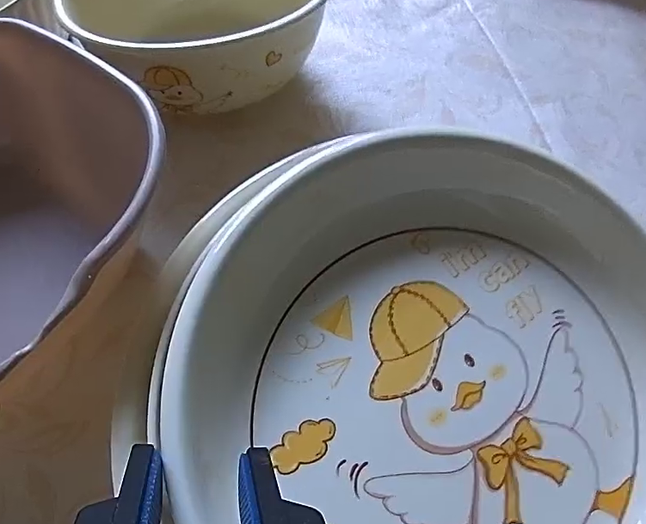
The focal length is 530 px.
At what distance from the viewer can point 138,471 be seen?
93mm

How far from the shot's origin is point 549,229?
0.536 ft

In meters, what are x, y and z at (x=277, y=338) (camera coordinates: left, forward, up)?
(0.012, 0.145, -0.021)

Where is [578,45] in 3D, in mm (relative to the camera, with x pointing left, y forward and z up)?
(-162, 279, 133)

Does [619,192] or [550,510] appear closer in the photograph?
[550,510]

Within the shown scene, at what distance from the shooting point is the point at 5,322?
0.17 metres

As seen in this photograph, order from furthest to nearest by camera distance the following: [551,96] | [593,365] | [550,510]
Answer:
[551,96] → [593,365] → [550,510]

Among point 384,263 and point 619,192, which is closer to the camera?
point 384,263

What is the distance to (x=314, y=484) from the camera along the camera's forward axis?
0.13 metres

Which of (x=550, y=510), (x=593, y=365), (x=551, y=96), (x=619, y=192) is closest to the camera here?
(x=550, y=510)

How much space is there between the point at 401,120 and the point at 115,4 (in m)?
0.14

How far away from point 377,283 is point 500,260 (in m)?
0.04

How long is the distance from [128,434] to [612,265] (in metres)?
0.16

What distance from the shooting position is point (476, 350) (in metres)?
0.15

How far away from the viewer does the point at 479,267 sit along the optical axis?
0.16 m

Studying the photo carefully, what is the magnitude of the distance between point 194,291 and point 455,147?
8.9cm

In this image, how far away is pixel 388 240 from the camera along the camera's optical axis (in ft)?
0.52

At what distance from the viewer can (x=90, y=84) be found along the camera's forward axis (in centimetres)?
15.8

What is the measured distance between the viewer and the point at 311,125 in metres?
0.22

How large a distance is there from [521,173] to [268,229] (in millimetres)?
83

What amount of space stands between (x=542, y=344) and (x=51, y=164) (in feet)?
0.64

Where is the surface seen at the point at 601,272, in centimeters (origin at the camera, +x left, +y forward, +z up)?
(-9.4, 16.1, -0.1)
